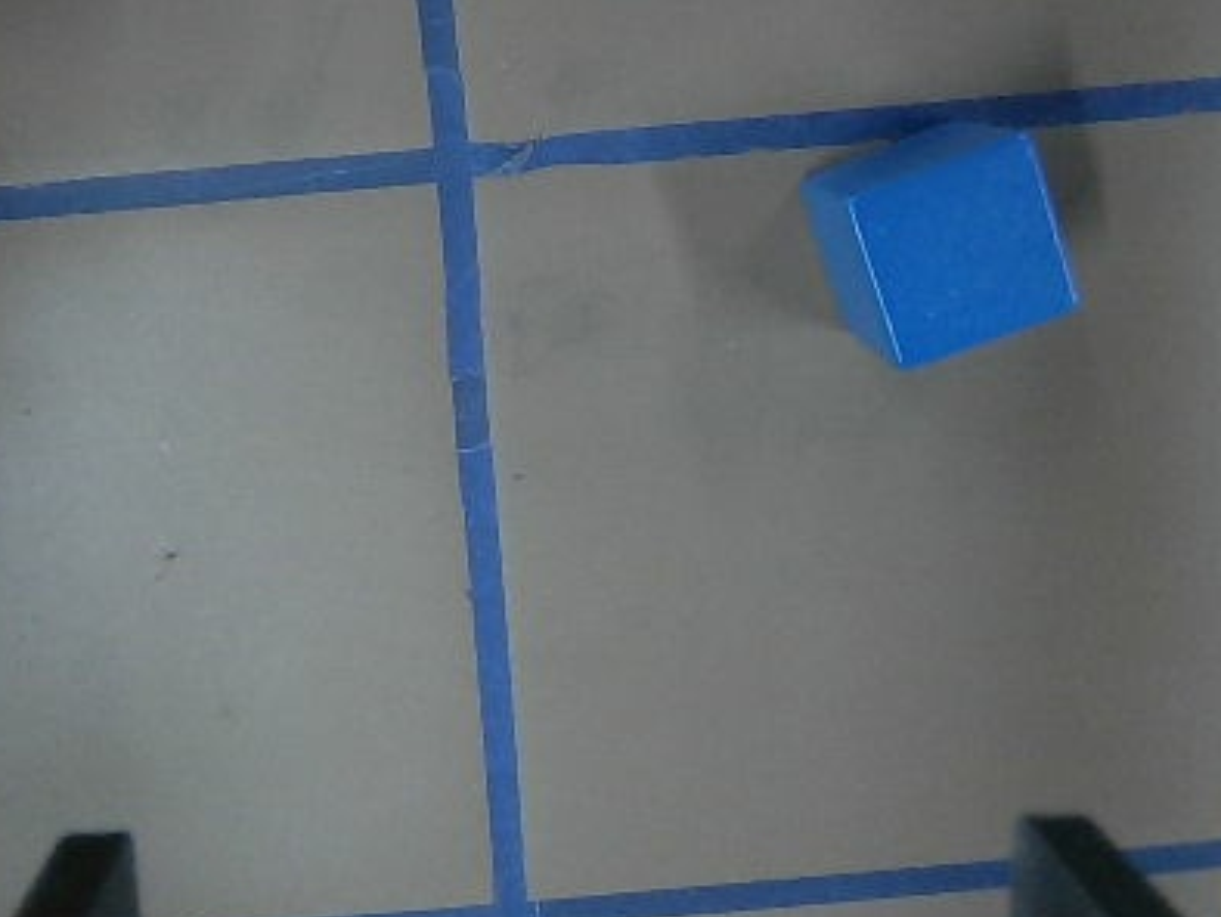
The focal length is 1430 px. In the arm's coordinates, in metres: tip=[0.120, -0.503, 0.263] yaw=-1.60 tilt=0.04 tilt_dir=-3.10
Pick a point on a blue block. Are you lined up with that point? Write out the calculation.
Blue block: pixel (937, 227)
Where the gripper would land: (500, 414)
Gap right in the picture ≈ 0.109 m
Gap up in the picture ≈ 0.056 m
Picture right, in the arm's axes = (cos(yaw), sin(yaw)) = (cos(-1.60), sin(-1.60)) = (-0.029, -1.000)
Picture up, in the arm's axes = (-sin(yaw), cos(yaw)) = (1.000, -0.029)
Move = gap right × picture right + gap up × picture up = 0.109 × (-0.029, -1.000) + 0.056 × (1.000, -0.029) = (0.053, -0.111) m
Goal = tip + move = (0.120, -0.503) + (0.053, -0.111) = (0.173, -0.614) m
Length of the move = √(0.053² + (-0.111)²) = 0.123 m
Lined up (within 0.02 m)? 0.123 ≥ 0.02, so no
